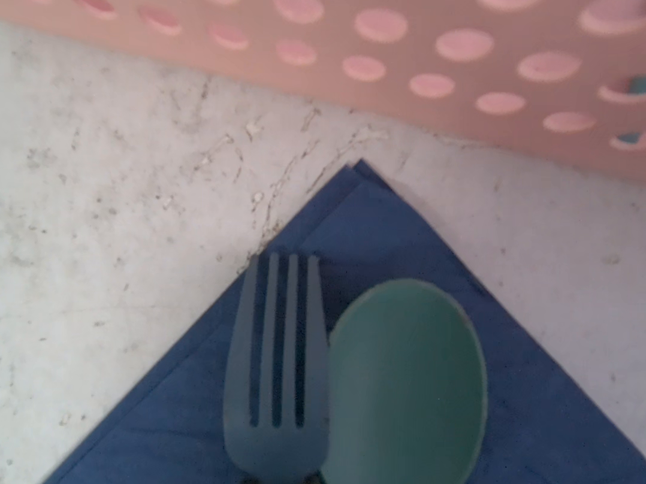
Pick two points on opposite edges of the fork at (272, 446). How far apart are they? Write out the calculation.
Physical size ≈ 2.2 cm
Opposite edges: (225, 446), (326, 446)
Size in the image = 326 − 225 = 101 px
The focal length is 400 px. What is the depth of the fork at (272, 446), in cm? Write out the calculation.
Distance = focal length × physical size / size in the image = 400 × 2.2 / 101 = 8.7 cm
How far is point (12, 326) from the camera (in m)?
0.107
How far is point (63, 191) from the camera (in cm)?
10.9
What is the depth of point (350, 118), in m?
0.109
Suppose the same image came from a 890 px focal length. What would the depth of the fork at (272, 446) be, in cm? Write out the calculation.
Distance = focal length × physical size / size in the image = 890 × 2.2 / 101 = 19.4 cm
